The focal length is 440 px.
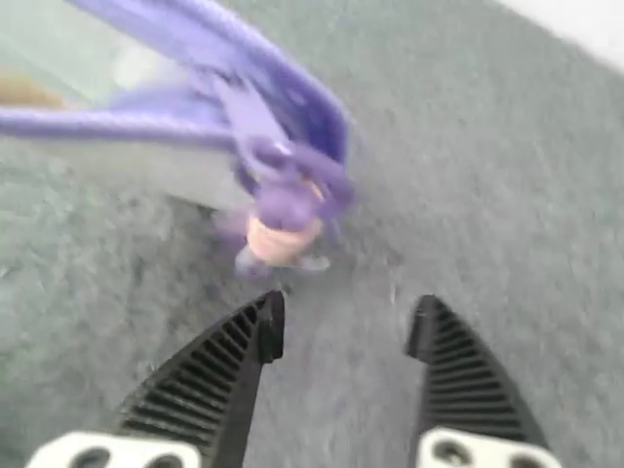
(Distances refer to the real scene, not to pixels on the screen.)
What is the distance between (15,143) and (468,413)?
0.315 m

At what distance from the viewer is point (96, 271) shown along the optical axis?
0.261 metres

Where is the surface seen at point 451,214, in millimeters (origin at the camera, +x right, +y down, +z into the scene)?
(92, -15, 308)

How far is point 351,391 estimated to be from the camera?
25.5 cm

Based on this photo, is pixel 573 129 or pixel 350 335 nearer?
pixel 350 335

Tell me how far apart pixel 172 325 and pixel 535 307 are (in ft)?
0.752

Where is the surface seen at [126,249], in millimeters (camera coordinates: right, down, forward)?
(-118, 9, 268)

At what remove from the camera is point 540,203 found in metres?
0.320

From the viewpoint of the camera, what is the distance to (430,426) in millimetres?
83

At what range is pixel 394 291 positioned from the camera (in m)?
0.281

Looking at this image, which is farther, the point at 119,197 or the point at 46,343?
the point at 119,197

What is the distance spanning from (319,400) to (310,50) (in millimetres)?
257

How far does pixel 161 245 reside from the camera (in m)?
0.272

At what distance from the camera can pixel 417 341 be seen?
0.115 m

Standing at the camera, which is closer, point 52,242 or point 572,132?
point 52,242

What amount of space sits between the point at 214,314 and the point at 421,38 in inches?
10.85

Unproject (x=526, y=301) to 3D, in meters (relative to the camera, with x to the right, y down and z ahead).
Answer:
(0.136, 0.044, 0.290)

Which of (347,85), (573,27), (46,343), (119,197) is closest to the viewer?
(46,343)

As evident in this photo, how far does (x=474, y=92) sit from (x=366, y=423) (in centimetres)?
26.1

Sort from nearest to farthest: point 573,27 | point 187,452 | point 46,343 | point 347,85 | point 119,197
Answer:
point 187,452 → point 46,343 → point 119,197 → point 347,85 → point 573,27

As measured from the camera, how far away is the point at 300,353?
0.849ft

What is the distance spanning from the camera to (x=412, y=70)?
0.351m

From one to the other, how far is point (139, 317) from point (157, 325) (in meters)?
0.011
